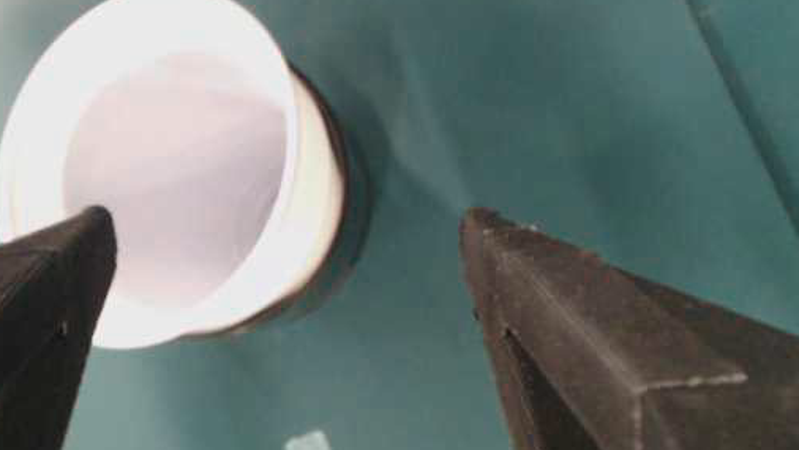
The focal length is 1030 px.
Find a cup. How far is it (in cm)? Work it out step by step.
Pixel: (172, 161)
Opposite edges: (51, 44), (286, 302)
Size in the image = sqrt((286 - 51)^2 + (302 - 44)^2) = 349 px
Physical size ≈ 8.2 cm
Depth = focal length * physical size / size in the image = 1030 * 8.2 / 349 = 24.2 cm
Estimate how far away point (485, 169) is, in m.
0.299
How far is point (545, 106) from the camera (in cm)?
29.6
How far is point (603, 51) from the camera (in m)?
0.293
